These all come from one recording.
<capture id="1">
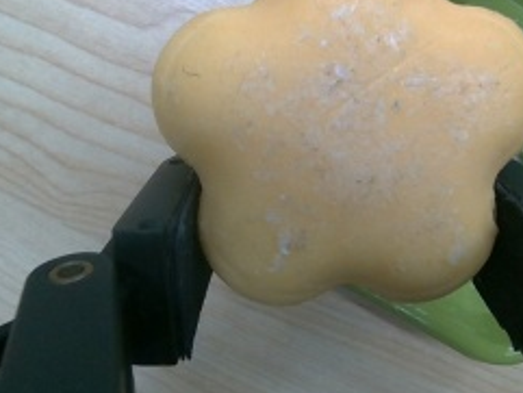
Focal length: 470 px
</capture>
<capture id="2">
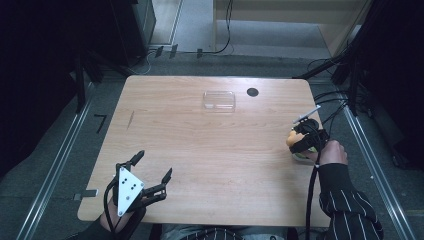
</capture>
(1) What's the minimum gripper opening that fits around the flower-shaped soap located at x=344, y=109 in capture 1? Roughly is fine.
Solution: 6 centimetres
